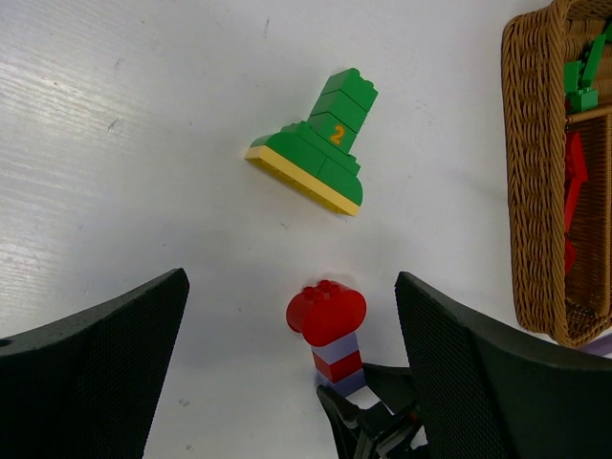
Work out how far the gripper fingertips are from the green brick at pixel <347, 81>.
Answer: 19cm.
